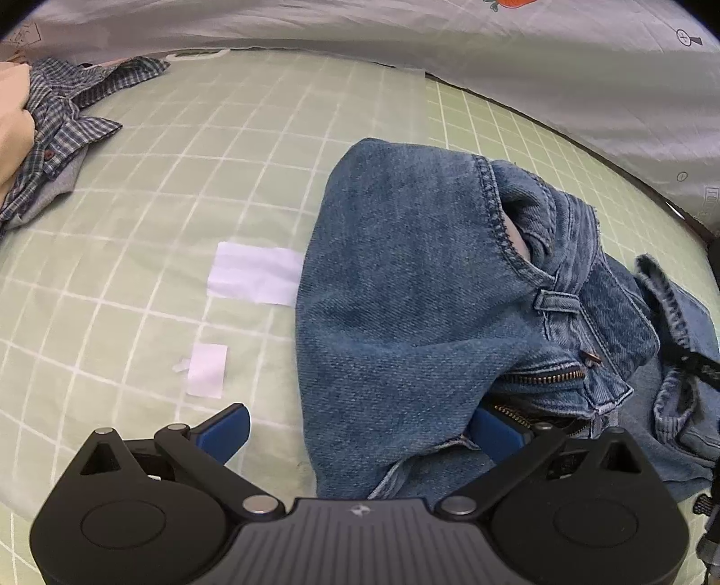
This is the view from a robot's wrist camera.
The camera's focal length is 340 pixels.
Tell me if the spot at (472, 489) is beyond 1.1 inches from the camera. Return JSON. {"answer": true}
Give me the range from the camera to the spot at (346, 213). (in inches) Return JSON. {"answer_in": 6.1}
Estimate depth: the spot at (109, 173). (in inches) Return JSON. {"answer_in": 7.5}
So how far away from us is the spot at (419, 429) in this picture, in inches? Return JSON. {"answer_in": 4.7}
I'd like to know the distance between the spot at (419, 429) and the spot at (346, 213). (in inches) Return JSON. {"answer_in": 4.0}
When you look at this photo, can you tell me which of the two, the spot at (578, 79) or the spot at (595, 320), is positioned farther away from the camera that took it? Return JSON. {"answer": "spot at (578, 79)"}
